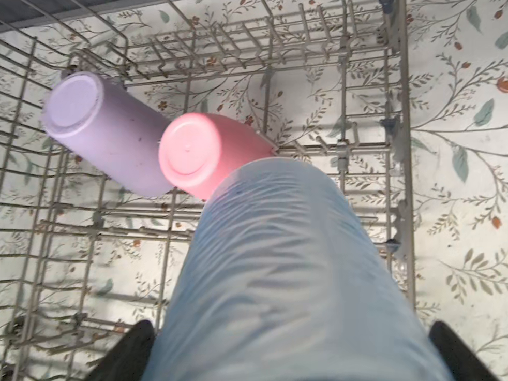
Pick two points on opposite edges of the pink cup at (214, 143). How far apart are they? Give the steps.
Real size ≈ 7.6 cm
Edges: (165, 175), (244, 124)
Size in pixels = sqrt((244 - 165)^2 + (175 - 124)^2) = 94 px
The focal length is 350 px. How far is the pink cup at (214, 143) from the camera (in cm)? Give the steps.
Depth = focal length * real size / size in pixels = 350 * 7.6 / 94 = 28.3 cm
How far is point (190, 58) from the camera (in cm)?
49.3
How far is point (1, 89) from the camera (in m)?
0.612
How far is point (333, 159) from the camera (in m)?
0.391
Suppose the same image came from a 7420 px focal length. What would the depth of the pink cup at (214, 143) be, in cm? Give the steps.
Depth = focal length * real size / size in pixels = 7420 * 7.6 / 94 = 599.9 cm
